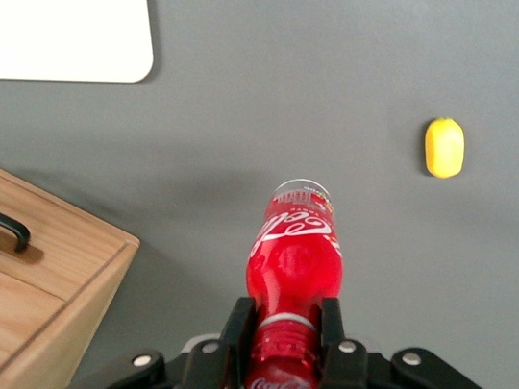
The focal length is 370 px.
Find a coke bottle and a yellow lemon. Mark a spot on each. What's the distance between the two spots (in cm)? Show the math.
Coke bottle: pixel (293, 268), depth ≈ 16.7 cm
Yellow lemon: pixel (443, 148), depth ≈ 48.2 cm
Difference across the image ≈ 20.6 cm
Depth difference = 48.2 - 16.7 = 31.5 cm
Distance = √(difference across the image² + depth difference²) = √(20.6² + 31.5²) = 37.6 cm
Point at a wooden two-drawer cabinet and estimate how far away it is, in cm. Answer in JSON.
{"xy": [42, 278], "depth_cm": 42.5}
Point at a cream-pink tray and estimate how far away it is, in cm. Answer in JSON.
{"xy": [66, 19], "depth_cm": 46.2}
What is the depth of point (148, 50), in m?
0.474
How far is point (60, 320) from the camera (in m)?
0.394
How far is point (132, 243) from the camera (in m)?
0.562
